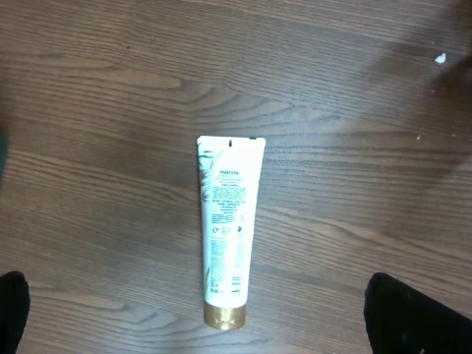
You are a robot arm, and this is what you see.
### Is the tube at pixel (231, 155) located on the left relative to the gripper in this image?
No.

### How much more forward travel do the fingers need to be level with the tube at pixel (231, 155)? No need to be exact.
About 27 centimeters.

